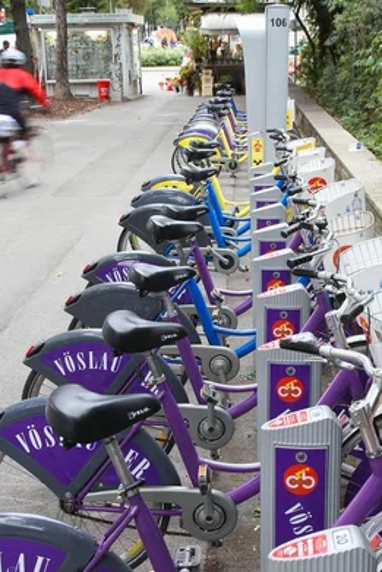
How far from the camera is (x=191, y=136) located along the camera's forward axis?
902 cm

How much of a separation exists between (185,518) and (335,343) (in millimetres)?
918

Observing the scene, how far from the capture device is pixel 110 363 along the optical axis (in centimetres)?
357

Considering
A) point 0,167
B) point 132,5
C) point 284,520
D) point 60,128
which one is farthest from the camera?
point 132,5

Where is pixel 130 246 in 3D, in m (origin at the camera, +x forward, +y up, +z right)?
(7.22, 0.33, -0.50)

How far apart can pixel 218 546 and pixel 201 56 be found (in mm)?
27782

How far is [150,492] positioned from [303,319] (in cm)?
104

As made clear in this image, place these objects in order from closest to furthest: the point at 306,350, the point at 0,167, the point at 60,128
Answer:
the point at 306,350
the point at 0,167
the point at 60,128

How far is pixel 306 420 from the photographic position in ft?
8.30

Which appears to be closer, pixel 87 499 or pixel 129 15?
pixel 87 499

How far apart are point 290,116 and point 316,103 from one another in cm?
608

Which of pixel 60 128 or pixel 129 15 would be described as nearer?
pixel 60 128

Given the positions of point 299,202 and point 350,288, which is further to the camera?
point 299,202

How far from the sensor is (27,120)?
40.4 feet

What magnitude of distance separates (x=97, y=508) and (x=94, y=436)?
105 cm

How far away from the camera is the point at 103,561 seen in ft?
7.67

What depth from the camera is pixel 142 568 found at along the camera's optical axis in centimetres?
335

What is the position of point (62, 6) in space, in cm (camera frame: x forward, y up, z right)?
(2492, 799, -368)

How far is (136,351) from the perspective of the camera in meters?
2.72

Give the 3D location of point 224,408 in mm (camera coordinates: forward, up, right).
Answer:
(4091, -595, 163)

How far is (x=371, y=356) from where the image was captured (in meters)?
2.92

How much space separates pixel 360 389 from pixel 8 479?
149 centimetres

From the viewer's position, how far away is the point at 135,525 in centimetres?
239
